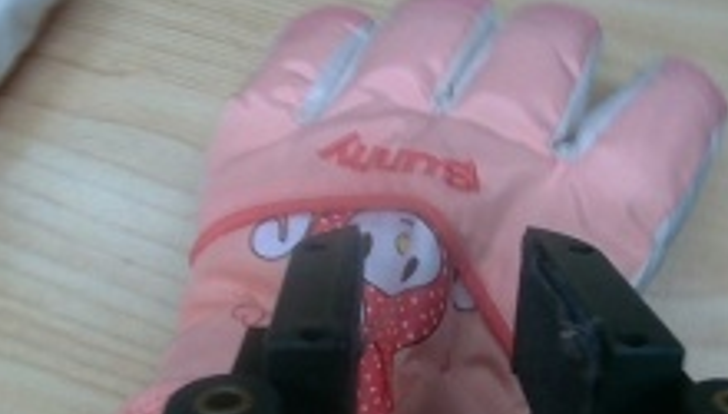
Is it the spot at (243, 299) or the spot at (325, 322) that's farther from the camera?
the spot at (243, 299)

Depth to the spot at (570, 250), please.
94 mm

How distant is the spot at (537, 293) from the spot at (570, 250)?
8 mm

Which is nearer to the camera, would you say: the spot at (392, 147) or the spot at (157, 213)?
the spot at (392, 147)

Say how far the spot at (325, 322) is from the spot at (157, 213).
117 mm

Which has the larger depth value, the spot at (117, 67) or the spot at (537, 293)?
the spot at (117, 67)

